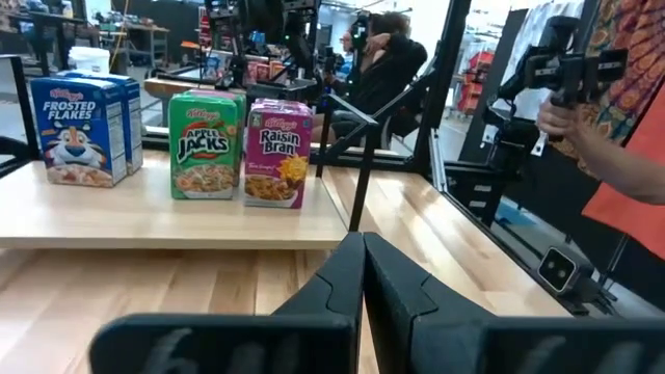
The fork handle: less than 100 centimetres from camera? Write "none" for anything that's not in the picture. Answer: none
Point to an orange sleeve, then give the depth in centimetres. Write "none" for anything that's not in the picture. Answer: [646, 143], 187.1 centimetres
